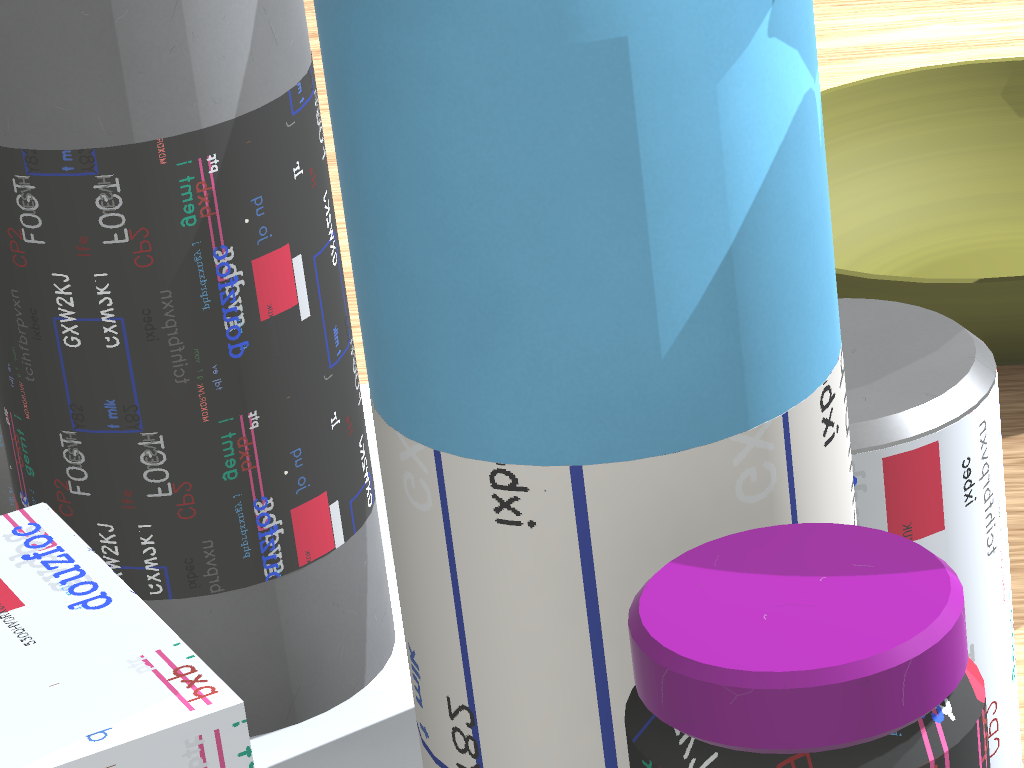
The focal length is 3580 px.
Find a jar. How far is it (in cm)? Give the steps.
Location: (804, 656)
Endpoints: (630, 645), (966, 645)
Size in pixels = 966 - 630 = 336 px
Actual size ≈ 5.4 cm
Distance = focal length * actual size / size in pixels = 3580 * 5.4 / 336 = 57.5 cm
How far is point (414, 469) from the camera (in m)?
0.65
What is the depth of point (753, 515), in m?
0.64
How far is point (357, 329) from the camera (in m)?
1.09
